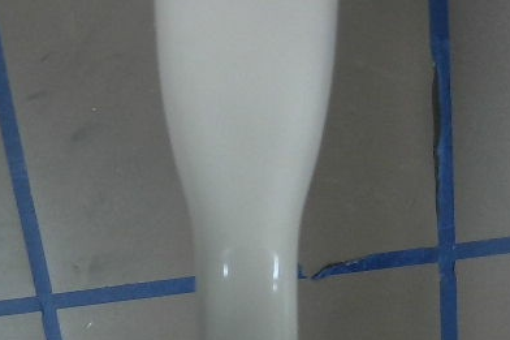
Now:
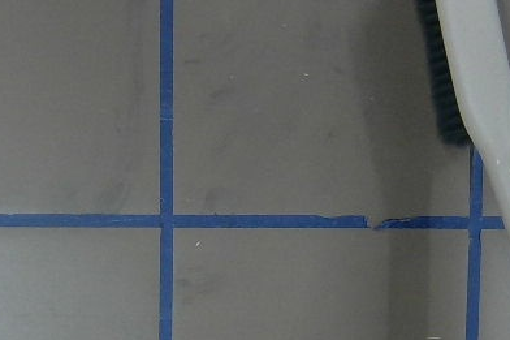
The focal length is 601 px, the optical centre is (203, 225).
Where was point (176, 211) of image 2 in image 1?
[56, 289]
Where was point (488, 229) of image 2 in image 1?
[464, 259]
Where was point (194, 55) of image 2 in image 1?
[38, 87]
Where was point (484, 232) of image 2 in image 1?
[459, 263]
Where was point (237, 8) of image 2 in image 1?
[84, 11]
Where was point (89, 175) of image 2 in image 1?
out of view
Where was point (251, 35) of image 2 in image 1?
[111, 47]
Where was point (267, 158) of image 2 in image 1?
[159, 209]
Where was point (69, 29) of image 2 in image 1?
out of view
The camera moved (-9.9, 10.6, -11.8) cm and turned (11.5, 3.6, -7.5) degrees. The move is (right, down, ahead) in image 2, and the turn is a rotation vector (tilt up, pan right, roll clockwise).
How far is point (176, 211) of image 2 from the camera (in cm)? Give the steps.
Match in image 1: (56, 289)
Lens distortion: small
Without the rotation = (56, 289) rotated by (-11.5, -3.6, 7.5) degrees = (-7, 394)
Disparity in x = -7 - 176 = -183 px
Pixels from centre = -7 - 203 = -210 px
Depth = (focal length * move right - pixels from centre * move ahead) / disparity = (601 * (-9.9) - (-210) * (-11.8)) / (-183) = (-5949.9 - 2478) / (-183) = -8427.9 / (-183) = 46.1 cm
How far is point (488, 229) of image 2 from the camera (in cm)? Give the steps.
Match in image 1: (464, 259)
Lens distortion: small
Without the rotation = (464, 259) rotated by (-11.5, -3.6, 7.5) degrees = (414, 413)
Disparity in y = 413 - 229 = 184 px
Pixels from centre = 413 - 225 = 188 px
Depth = (focal length * move down - pixels from centre * move ahead) / disparity = (601 * 10.6 - 188 * (-11.8)) / 184 = (6370.6 - (-2218.4)) / 184 = 8589 / 184 = 46.7 cm
